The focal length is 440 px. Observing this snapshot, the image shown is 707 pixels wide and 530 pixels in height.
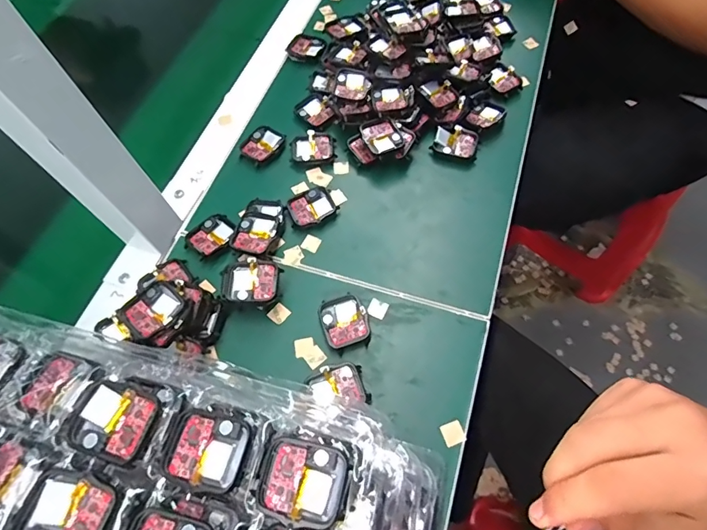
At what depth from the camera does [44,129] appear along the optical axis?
28.1 centimetres

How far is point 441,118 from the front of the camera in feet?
1.513

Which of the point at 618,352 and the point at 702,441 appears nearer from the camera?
the point at 702,441

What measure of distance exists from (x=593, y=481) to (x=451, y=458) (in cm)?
13.6

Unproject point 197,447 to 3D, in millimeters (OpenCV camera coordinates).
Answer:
(-84, 98, 244)

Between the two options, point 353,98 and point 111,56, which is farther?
point 111,56

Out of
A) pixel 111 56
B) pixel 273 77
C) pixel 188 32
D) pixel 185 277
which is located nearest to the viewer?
pixel 185 277

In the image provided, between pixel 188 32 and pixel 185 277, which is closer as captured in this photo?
pixel 185 277

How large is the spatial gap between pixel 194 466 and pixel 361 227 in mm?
252

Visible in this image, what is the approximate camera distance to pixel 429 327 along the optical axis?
376 millimetres

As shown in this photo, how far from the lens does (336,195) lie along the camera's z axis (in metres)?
0.441

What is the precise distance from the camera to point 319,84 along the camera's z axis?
1.652ft

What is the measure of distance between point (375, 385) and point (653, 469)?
0.655 feet

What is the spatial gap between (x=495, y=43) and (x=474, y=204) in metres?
0.208

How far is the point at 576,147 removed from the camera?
593 mm

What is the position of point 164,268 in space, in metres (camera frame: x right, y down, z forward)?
(-0.171, 0.003, 0.408)

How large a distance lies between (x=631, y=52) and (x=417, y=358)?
2.031 feet

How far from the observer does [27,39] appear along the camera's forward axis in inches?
10.11

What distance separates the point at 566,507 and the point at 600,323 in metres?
1.045

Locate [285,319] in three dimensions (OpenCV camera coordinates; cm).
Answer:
(-5.9, 4.7, 38.7)

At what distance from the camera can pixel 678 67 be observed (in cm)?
64.5

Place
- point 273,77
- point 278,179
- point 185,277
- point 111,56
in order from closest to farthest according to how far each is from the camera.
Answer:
point 185,277, point 278,179, point 273,77, point 111,56

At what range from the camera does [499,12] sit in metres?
0.537
